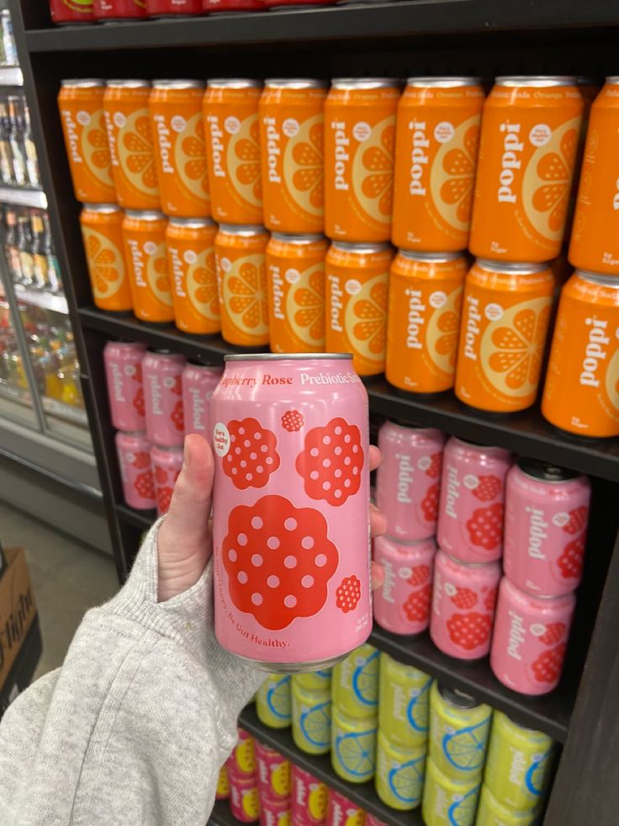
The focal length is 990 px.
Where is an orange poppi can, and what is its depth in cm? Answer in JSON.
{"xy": [526, 167], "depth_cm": 75.5}
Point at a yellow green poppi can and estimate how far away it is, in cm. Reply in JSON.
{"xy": [404, 702], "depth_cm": 103.8}
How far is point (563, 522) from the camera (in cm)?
84.0
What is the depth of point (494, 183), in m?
0.769
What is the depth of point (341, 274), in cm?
87.9
